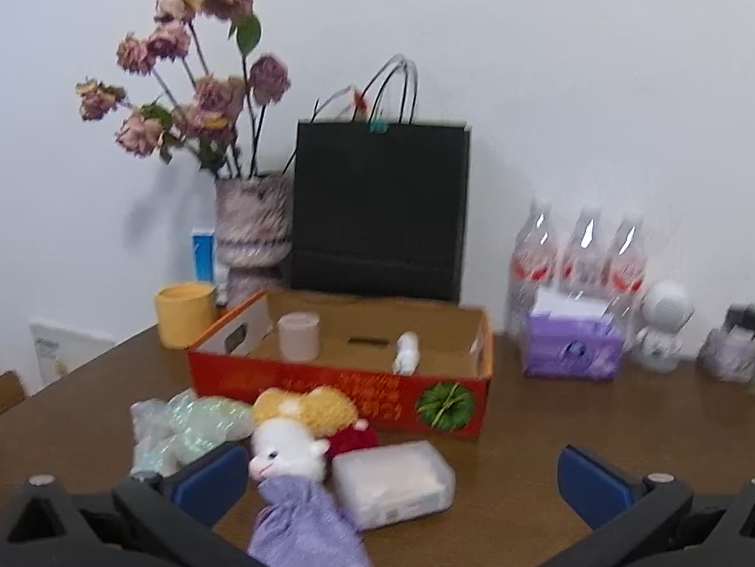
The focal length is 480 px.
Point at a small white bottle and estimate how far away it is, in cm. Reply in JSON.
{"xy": [405, 353], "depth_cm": 62.1}
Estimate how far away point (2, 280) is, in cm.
113.1
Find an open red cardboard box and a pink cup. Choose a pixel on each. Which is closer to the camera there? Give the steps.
Open red cardboard box: pixel (340, 385), depth ~ 48.1 cm
Pink cup: pixel (299, 337), depth ~ 62.3 cm
Comparison: 48.1 < 62.3
Closer: open red cardboard box
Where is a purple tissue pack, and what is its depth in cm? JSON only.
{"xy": [571, 346], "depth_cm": 61.8}
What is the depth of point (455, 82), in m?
0.683
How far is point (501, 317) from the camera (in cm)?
80.2
